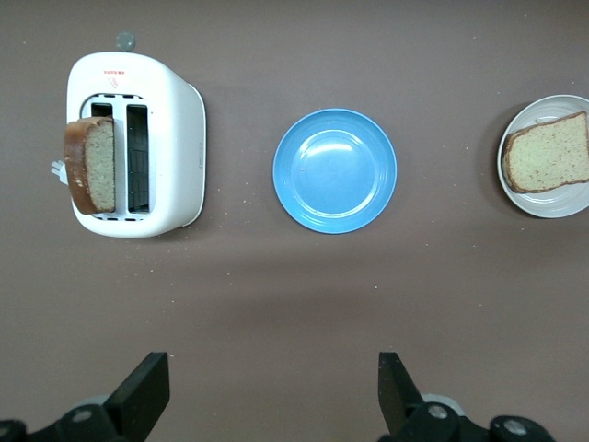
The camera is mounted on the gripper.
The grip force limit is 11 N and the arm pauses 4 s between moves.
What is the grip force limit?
The grip force limit is 11 N.
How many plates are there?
There are two plates.
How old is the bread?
I can't tell the bread's age from the photo.
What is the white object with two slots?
A toaster.
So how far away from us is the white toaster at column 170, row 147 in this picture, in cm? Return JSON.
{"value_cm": 43}
